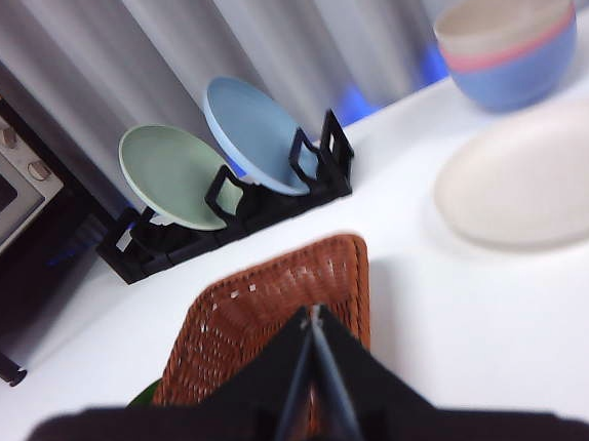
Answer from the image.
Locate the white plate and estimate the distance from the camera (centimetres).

[535, 173], 44.9 centimeters

